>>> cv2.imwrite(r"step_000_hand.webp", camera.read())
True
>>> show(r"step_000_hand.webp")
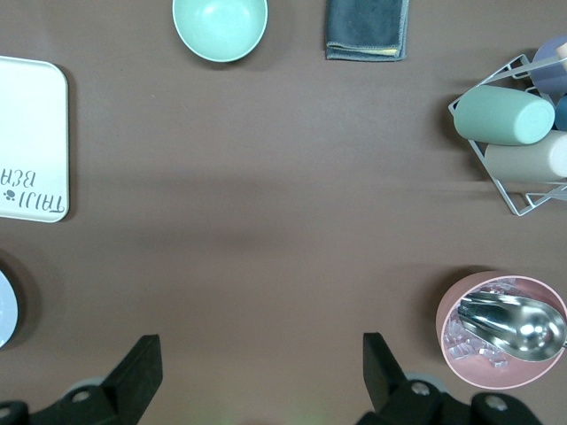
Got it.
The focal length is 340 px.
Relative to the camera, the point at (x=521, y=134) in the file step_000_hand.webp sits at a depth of 40.9cm.
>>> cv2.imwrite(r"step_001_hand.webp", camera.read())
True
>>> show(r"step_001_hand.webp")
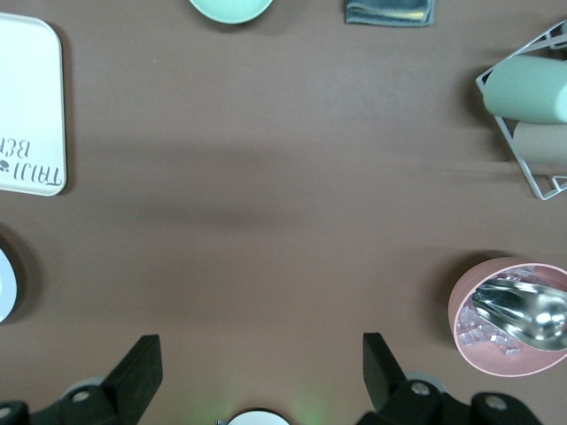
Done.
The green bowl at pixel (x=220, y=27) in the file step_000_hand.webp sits 52.7cm from the camera.
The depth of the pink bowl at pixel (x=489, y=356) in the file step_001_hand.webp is 56.3cm.
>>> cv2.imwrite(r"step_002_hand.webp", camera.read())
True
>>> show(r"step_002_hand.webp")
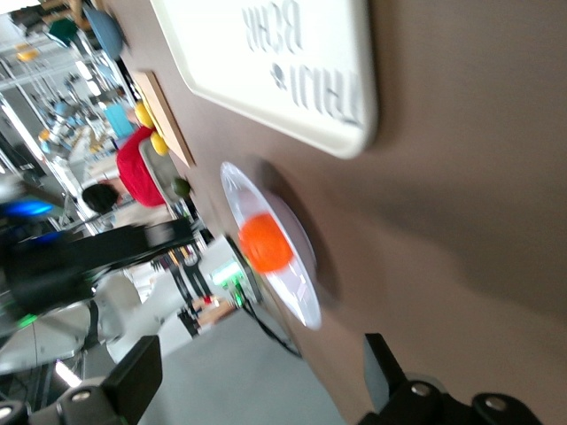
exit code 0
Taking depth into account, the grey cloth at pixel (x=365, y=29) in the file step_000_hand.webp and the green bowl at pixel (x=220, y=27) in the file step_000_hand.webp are 22.3cm apart.
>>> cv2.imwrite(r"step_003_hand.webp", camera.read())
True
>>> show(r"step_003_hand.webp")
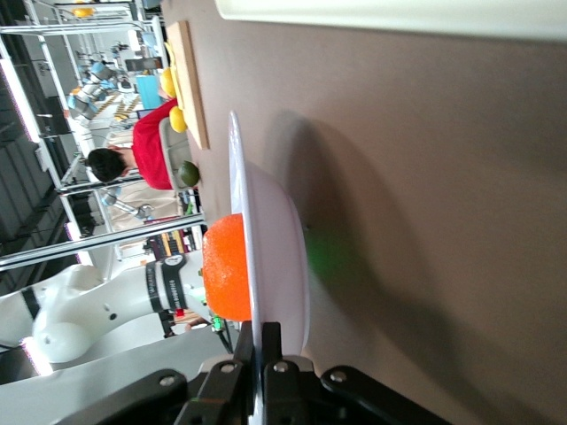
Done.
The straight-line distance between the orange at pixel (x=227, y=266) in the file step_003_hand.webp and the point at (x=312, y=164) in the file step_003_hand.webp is 8.2cm.
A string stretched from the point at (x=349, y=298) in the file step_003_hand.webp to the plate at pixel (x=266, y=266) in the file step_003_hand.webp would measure 7.2cm.
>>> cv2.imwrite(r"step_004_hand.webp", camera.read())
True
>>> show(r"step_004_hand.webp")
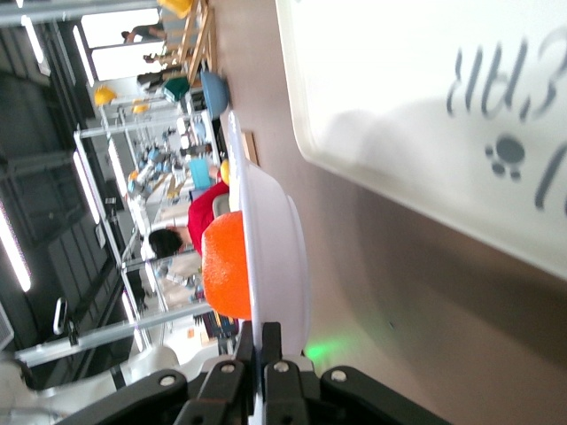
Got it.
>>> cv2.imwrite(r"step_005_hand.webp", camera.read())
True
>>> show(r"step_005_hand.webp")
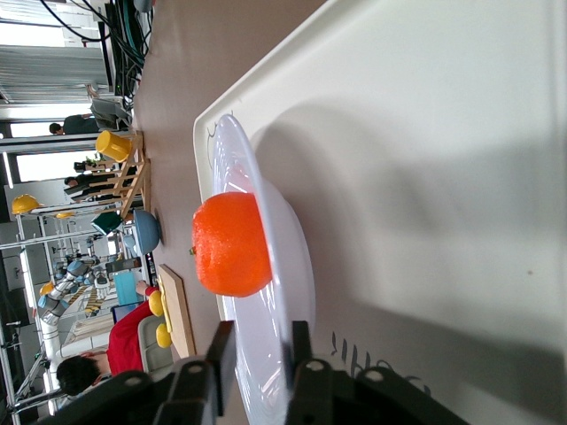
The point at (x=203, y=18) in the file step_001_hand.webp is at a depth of 49.2cm.
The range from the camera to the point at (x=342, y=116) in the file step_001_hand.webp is 52.4cm.
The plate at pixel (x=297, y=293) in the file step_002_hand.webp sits 44.3cm from the camera.
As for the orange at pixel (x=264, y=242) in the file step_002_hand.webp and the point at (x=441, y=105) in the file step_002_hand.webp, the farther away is the orange at pixel (x=264, y=242) in the file step_002_hand.webp.
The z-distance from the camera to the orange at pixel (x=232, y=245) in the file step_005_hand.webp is 20.0cm.
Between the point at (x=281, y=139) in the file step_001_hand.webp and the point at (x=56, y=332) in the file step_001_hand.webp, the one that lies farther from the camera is the point at (x=56, y=332) in the file step_001_hand.webp.
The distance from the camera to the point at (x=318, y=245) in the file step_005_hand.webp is 22.0cm.
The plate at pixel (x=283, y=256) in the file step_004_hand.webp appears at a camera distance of 16.7cm.
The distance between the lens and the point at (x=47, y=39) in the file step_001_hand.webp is 50.2cm.
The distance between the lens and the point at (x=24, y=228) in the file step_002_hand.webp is 31.7cm.
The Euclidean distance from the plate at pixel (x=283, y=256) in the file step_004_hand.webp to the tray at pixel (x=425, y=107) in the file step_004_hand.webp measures 11.6cm.
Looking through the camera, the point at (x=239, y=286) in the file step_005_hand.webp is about 20.7cm away.
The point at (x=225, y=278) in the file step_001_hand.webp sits 60.5cm from the camera.
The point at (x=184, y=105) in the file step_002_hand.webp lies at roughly 63.5cm from the camera.
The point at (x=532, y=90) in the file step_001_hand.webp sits 39.1cm from the camera.
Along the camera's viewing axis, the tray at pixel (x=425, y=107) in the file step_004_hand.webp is 19.3cm out.
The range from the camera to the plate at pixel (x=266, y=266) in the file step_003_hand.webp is 15.7cm.
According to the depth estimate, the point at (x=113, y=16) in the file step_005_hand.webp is 77.7cm from the camera.
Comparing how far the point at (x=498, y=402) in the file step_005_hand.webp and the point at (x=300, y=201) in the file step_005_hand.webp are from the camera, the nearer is the point at (x=498, y=402) in the file step_005_hand.webp.
